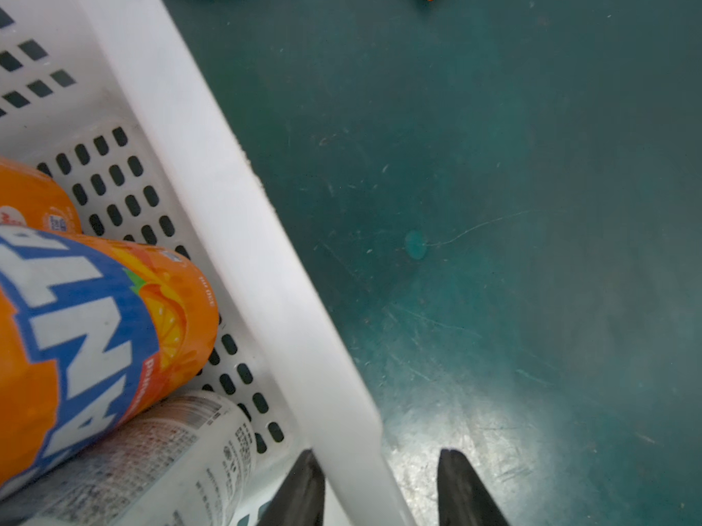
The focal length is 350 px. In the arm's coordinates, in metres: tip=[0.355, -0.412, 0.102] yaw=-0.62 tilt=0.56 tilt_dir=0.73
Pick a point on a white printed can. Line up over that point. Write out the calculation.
White printed can: pixel (136, 484)
Going straight down, the gripper lands at: (384, 469)
Error right in the picture ~ -0.072 m
Error up in the picture ~ -0.007 m
Picture right, in the arm's axes = (cos(yaw), sin(yaw)) = (cos(-0.62), sin(-0.62)) = (0.814, -0.581)
Picture up, in the arm's axes = (-sin(yaw), cos(yaw)) = (0.581, 0.814)
Move = error right * picture right + error up * picture up = -0.072 * (0.814, -0.581) + (-0.007) * (0.581, 0.814) = (-0.063, 0.036) m
Target = tip + move = (0.355, -0.412) + (-0.063, 0.036) = (0.292, -0.376) m
Length of the move = sqrt((-0.063)**2 + 0.036**2) = 0.073 m
Already lined up (within 0.02 m)? 0.073 >= 0.02, so no
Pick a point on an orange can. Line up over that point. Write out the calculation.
Orange can: pixel (29, 349)
Going straight down, the gripper lands at: (384, 469)
Error right in the picture ~ -0.083 m
Error up in the picture ~ 0.033 m
Picture right, in the arm's axes = (cos(yaw), sin(yaw)) = (cos(-0.62), sin(-0.62)) = (0.814, -0.581)
Picture up, in the arm's axes = (-sin(yaw), cos(yaw)) = (0.581, 0.814)
Move = error right * picture right + error up * picture up = -0.083 * (0.814, -0.581) + 0.033 * (0.581, 0.814) = (-0.048, 0.075) m
Target = tip + move = (0.355, -0.412) + (-0.048, 0.075) = (0.307, -0.337) m
Length of the move = sqrt((-0.048)**2 + 0.075**2) = 0.089 m
Already lined up (within 0.02 m)? 0.089 >= 0.02, so no
